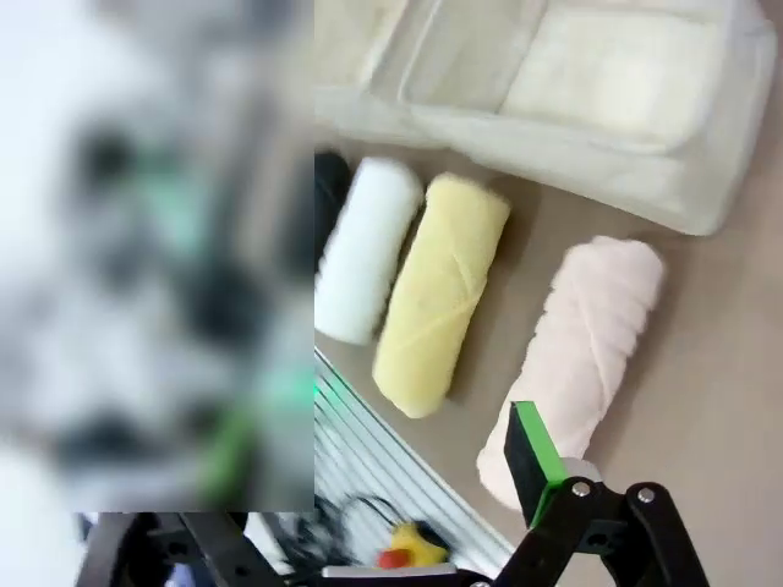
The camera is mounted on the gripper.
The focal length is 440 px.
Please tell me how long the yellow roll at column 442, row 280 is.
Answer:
about 8.6 in
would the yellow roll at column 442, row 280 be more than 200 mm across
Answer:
no
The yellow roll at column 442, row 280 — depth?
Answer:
about 15.7 in
